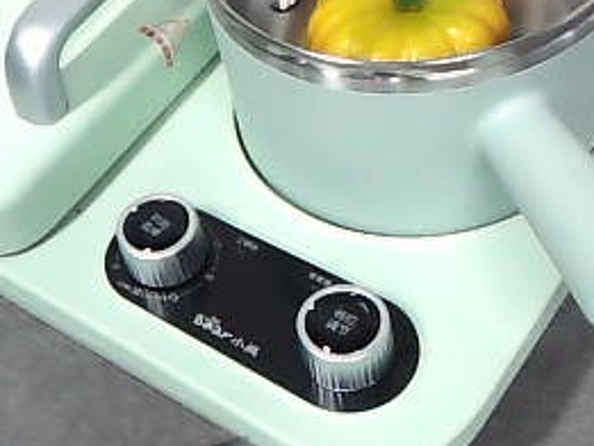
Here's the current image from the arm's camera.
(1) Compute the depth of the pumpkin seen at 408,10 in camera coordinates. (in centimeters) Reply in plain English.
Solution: In this image, the depth of the pumpkin seen at 408,10 is roughly 40.2 centimeters.
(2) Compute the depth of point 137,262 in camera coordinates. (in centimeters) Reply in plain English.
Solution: In this image, the depth of point 137,262 is roughly 39.2 centimeters.
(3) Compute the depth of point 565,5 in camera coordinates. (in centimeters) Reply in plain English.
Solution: In this image, the depth of point 565,5 is roughly 38.2 centimeters.
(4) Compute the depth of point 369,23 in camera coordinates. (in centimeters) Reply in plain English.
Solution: In this image, the depth of point 369,23 is roughly 40.1 centimeters.
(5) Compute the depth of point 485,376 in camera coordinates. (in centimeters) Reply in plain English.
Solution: In this image, the depth of point 485,376 is roughly 36.3 centimeters.
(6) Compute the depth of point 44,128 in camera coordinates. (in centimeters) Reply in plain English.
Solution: In this image, the depth of point 44,128 is roughly 41.3 centimeters.
